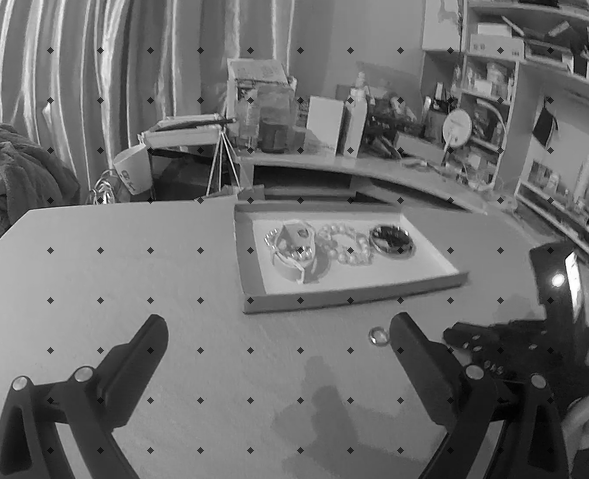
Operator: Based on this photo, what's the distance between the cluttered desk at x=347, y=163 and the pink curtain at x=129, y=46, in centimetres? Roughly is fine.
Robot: They're about 91 centimeters apart.
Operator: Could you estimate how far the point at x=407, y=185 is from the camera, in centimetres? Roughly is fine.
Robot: 85 centimeters or so.
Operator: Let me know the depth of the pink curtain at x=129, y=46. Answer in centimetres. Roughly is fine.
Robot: It's roughly 64 centimeters from the lens.
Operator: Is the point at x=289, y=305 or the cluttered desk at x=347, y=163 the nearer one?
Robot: That's the point at x=289, y=305.
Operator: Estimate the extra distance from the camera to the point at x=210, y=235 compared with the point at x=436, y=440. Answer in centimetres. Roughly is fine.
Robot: 21 centimeters more distance.
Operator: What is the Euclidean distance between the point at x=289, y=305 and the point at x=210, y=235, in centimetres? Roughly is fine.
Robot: Looks like 17 centimeters.
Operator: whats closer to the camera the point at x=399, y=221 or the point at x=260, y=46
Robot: It's the point at x=399, y=221.
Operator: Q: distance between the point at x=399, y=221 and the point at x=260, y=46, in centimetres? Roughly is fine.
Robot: About 91 centimeters apart.
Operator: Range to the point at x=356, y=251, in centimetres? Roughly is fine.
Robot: Maybe 37 centimeters.
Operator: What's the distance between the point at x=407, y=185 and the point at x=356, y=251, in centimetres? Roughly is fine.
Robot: Straight line: 60 centimeters.
